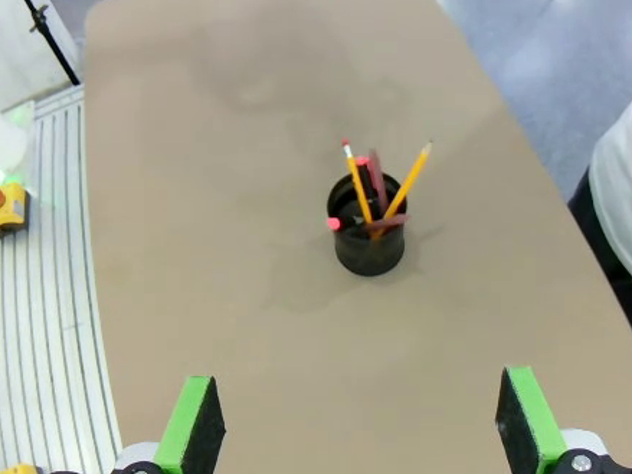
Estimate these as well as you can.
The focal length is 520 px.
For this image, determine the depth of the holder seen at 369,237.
About 57.3 cm.
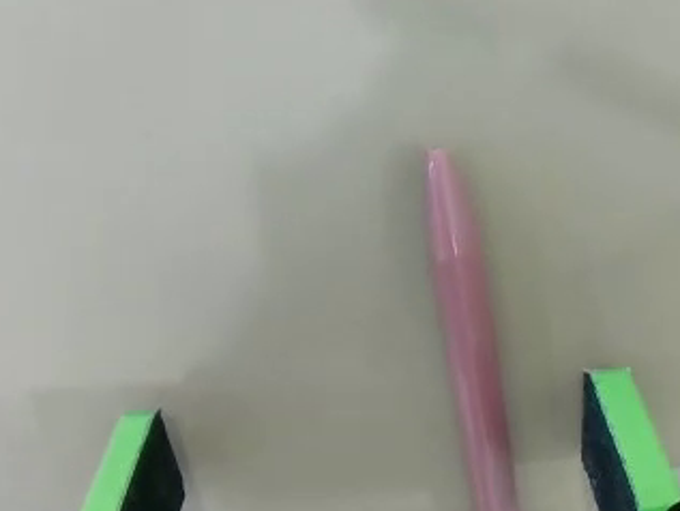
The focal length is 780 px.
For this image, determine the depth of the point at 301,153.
About 13.8 cm.
